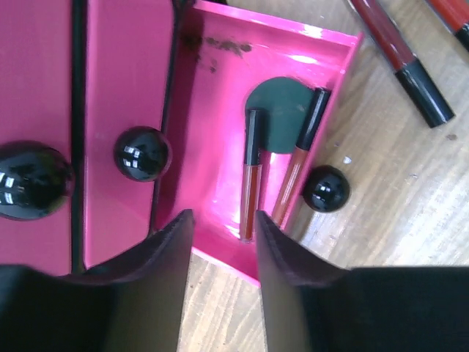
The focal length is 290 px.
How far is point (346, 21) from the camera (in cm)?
17.5
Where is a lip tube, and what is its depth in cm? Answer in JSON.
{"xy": [411, 73], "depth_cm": 15.6}
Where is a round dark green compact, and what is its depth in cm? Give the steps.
Position in the image: (282, 95)
Endpoints: (262, 147), (287, 77)
Size in pixels = √((287 - 262)² + (147 - 77)²) = 74 px
Real size ≈ 5.0 cm
Distance = focal length × real size / size in pixels = 290 × 5.0 / 74 = 19.6 cm
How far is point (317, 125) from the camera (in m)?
0.175
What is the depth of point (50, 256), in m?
0.143
